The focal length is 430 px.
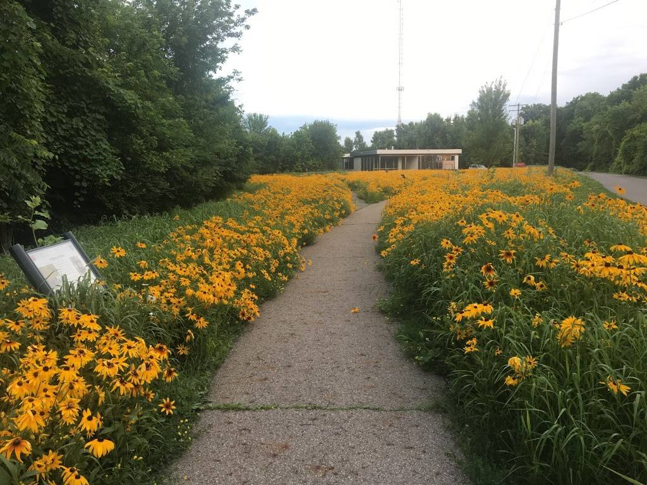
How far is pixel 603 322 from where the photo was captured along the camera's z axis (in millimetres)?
2547

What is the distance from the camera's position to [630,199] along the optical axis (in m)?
13.1

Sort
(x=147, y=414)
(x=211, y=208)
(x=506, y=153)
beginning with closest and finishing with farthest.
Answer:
(x=147, y=414) < (x=211, y=208) < (x=506, y=153)

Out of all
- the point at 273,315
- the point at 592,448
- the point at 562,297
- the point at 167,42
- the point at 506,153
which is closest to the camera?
the point at 592,448

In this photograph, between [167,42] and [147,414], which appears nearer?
[147,414]

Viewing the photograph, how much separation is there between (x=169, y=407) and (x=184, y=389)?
1.15 ft

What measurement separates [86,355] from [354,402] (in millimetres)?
1727

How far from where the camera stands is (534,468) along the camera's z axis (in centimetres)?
197

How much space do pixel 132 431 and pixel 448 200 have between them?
16.3 feet

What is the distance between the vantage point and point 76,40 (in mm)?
7809

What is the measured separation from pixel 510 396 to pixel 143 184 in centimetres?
987

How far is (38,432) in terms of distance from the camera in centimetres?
181

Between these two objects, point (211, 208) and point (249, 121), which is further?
point (249, 121)

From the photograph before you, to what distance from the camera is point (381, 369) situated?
3.45 m

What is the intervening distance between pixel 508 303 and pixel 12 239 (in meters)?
7.26

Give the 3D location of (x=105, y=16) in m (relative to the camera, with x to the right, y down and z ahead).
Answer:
(-4.57, -4.75, 8.98)

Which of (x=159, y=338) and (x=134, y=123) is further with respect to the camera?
(x=134, y=123)

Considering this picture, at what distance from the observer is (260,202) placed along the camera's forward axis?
10320 mm

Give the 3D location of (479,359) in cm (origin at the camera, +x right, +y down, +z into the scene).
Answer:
(96, 72, 263)

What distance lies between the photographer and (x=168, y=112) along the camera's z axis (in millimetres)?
11203

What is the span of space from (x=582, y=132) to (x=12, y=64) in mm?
69296

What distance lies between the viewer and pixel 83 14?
25.8 ft

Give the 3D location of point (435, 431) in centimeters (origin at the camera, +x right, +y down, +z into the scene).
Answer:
(69, 117, 264)
